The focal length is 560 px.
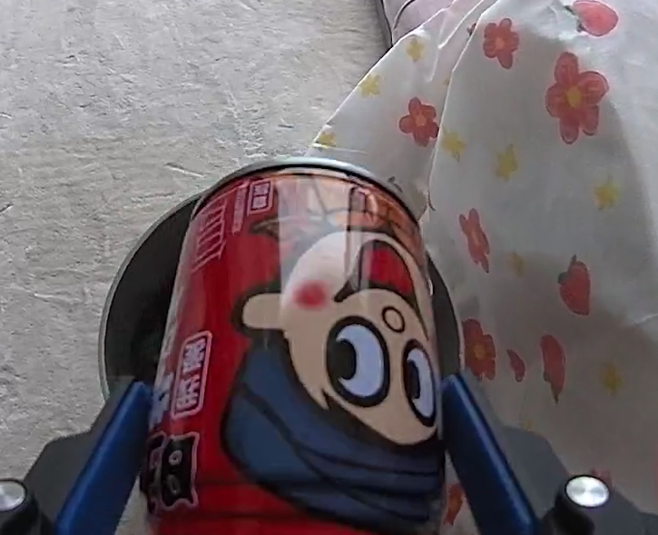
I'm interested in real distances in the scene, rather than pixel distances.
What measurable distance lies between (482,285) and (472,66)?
18.8 centimetres

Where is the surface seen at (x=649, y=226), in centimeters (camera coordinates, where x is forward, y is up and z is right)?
(25.9, 2.0, 16.9)

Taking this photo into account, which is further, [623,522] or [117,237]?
[117,237]

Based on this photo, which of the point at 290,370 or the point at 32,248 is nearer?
the point at 290,370

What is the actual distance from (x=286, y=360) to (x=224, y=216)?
40 millimetres

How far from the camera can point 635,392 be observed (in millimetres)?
264

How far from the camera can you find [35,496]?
70 mm

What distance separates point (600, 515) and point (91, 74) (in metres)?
0.74

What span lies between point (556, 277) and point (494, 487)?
0.912 ft

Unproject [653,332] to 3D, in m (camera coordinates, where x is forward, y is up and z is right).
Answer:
(0.249, -0.034, 0.165)

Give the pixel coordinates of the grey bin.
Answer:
(134,310)

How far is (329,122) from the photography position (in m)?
0.64

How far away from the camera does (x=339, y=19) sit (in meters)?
0.74

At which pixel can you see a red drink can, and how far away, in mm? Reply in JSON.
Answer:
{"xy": [307, 373], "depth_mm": 92}

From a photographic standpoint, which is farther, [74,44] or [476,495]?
[74,44]

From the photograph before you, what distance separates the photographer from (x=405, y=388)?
3.88 inches

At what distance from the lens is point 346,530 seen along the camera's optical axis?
0.08 meters

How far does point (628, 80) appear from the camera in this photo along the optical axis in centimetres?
28.6

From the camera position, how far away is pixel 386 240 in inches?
4.51
